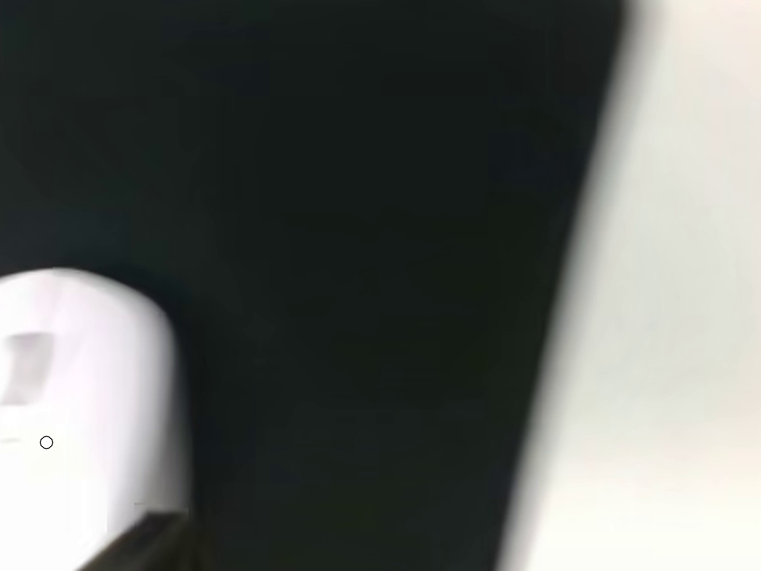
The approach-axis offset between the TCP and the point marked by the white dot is 5.6 inches.
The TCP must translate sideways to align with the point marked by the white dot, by 4.6 inches to the left.
